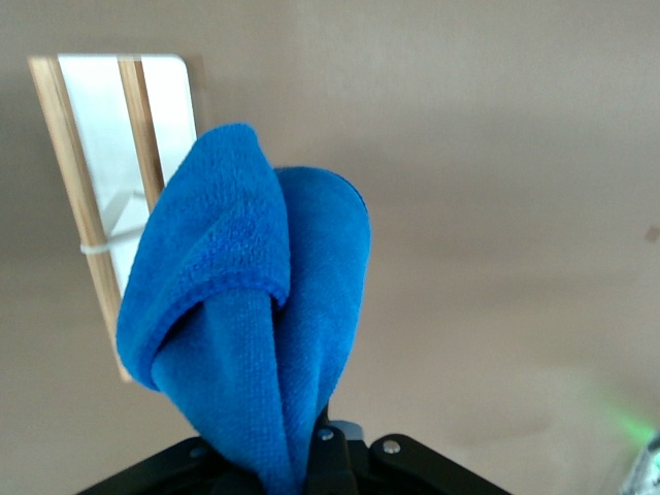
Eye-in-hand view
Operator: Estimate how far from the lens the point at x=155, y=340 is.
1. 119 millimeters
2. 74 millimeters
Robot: 1.
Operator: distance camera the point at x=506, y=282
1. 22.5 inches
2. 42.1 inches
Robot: 1.
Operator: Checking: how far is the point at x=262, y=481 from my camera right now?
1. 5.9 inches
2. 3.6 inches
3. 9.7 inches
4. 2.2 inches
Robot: 2.
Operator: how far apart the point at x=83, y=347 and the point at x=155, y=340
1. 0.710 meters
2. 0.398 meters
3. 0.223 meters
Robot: 2.
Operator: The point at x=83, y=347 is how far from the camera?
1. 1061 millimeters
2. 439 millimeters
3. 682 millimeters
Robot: 2.
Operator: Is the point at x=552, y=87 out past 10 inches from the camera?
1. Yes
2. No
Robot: 1.
